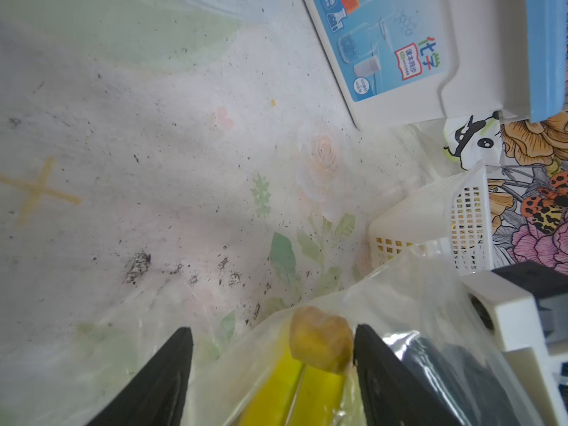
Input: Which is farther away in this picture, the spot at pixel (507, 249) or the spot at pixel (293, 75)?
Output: the spot at pixel (507, 249)
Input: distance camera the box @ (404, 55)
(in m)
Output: approximately 0.233 metres
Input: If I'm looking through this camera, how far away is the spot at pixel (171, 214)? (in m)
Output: approximately 0.152 metres
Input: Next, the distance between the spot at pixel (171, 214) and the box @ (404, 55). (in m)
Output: approximately 0.253 metres
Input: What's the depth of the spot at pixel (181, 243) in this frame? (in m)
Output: approximately 0.157 metres
